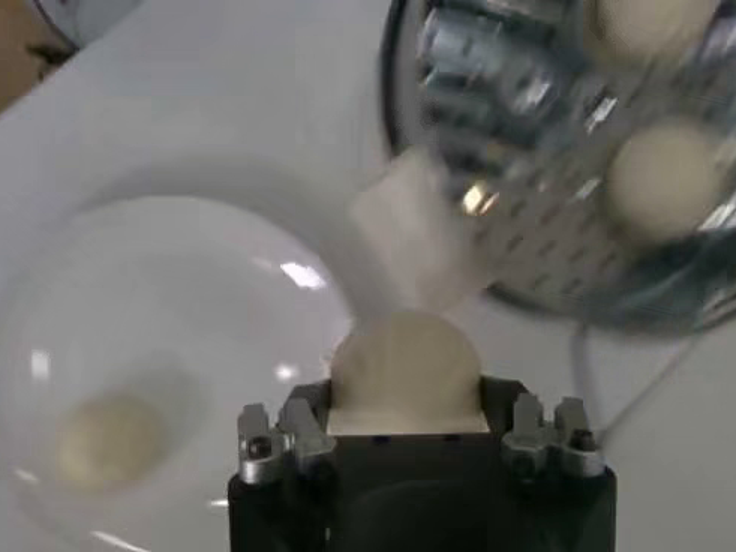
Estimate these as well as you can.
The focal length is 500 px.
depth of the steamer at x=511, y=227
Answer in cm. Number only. 33.1
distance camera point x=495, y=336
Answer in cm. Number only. 49.3
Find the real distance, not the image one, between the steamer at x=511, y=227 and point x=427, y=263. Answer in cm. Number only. 9.0
